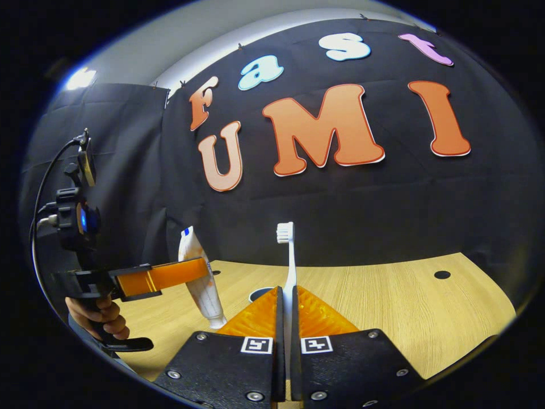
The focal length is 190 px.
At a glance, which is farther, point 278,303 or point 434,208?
point 434,208

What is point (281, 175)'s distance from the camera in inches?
23.53

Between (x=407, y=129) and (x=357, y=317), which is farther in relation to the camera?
(x=407, y=129)

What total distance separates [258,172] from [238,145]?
15.7cm

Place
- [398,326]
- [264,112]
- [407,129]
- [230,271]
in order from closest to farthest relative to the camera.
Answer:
[398,326], [407,129], [264,112], [230,271]

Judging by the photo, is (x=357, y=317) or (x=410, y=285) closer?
(x=357, y=317)

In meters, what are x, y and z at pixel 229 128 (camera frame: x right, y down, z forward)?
(-0.186, -0.359, 0.688)

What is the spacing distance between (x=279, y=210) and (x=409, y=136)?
19.74 inches

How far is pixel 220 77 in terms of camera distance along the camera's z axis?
0.685m

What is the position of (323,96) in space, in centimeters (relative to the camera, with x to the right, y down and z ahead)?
(15.1, -38.4, 45.7)

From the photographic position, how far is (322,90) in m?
0.454

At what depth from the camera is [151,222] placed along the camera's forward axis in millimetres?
898

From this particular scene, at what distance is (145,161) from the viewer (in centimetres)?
86.2

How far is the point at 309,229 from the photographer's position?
0.591 metres

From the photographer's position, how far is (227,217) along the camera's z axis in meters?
0.785

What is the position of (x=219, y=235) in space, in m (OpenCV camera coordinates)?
(-0.258, 0.167, 0.842)

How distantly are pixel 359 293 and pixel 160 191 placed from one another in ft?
3.667

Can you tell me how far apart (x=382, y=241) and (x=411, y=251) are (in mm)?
114

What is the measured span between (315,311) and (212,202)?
797 millimetres

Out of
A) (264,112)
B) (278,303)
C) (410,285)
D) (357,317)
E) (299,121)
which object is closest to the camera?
(278,303)

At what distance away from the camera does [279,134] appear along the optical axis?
0.563 metres

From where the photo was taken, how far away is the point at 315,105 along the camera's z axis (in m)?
0.477

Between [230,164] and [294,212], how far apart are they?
35.0 cm
